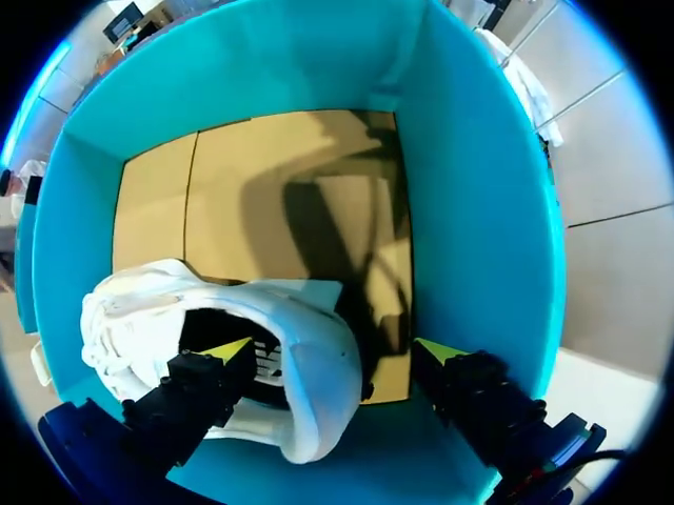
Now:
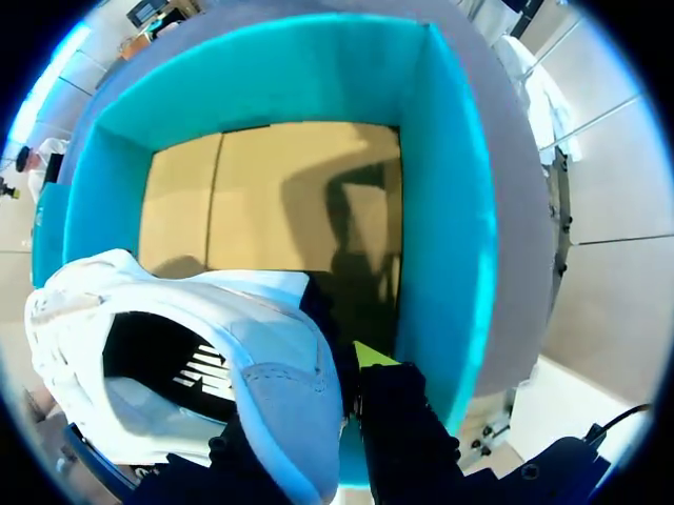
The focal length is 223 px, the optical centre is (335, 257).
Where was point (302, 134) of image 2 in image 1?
[287, 125]
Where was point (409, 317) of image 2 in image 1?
[431, 323]
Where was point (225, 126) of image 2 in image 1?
[201, 125]
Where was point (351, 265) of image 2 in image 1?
[354, 269]
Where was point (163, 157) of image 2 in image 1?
[135, 164]
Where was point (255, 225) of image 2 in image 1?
[237, 230]
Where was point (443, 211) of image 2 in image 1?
[476, 190]
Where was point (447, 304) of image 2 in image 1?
[496, 302]
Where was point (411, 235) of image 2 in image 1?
[424, 227]
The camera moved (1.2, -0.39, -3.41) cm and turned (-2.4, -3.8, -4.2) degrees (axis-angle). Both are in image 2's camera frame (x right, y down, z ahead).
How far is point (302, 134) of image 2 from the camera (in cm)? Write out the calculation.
Same point in image 1: (287, 125)
Lens distortion: too large to triangulate
Estimated depth: about 21.8 cm
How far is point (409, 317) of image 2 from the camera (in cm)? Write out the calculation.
Same point in image 1: (431, 323)
Lens distortion: too large to triangulate
Estimated depth: about 17.0 cm
